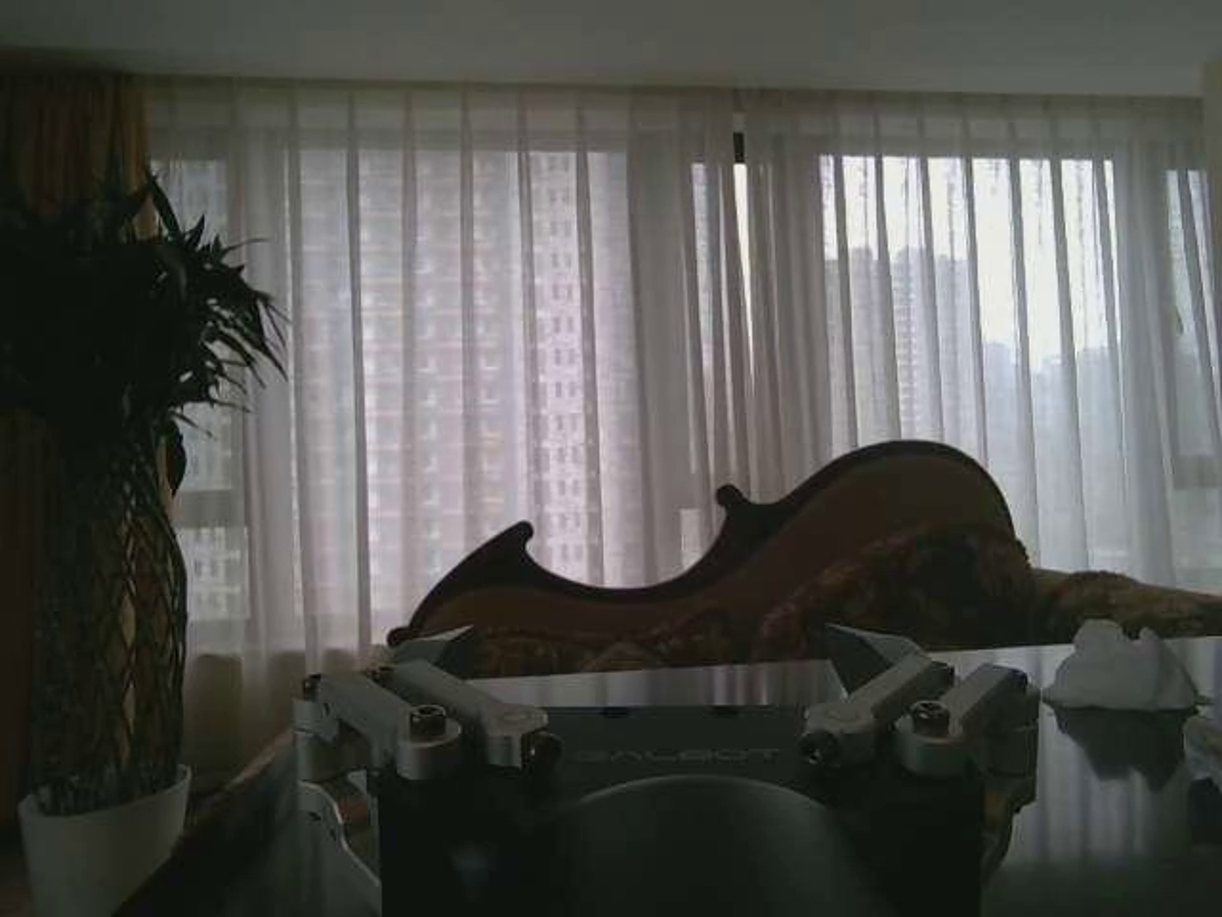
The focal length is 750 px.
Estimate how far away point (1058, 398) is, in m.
2.722
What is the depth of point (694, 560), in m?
2.563
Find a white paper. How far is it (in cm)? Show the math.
Position in the image: (1117, 669)
Edge pixels: (1118, 709), (1120, 628)
Size in pixels = √((1120 - 1118)² + (709 - 628)²) = 81 px
Real size ≈ 6.0 cm
Depth = focal length · real size / size in pixels = 750 · 6.0 / 81 = 55.6 cm
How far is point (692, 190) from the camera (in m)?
2.608
